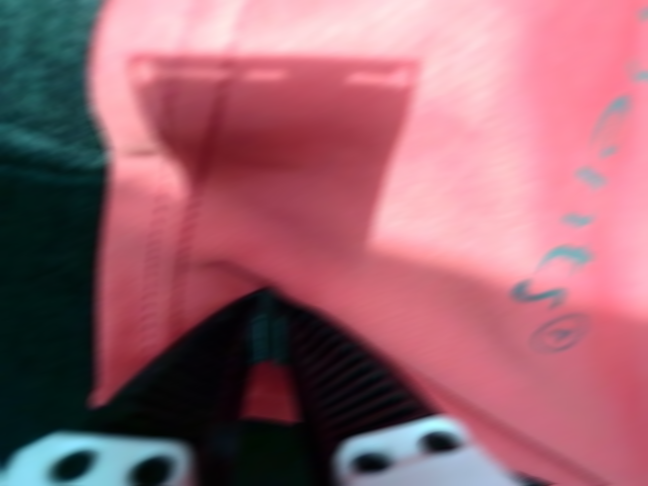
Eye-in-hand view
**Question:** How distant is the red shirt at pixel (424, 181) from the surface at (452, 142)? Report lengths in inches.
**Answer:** 0.5

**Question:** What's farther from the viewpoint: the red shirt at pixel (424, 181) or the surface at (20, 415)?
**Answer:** surface at (20, 415)

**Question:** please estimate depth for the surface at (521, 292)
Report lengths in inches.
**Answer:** 5.2

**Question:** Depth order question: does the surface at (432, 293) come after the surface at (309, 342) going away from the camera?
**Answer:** Yes

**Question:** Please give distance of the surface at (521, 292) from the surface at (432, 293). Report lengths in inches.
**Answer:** 1.0

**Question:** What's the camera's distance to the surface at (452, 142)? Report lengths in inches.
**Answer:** 4.5

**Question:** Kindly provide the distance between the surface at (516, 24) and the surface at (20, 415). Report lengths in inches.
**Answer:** 6.9

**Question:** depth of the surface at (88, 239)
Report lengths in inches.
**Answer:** 4.7

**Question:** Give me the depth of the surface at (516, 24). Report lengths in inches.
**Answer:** 4.1

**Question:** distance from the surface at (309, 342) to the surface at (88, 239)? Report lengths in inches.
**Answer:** 2.5

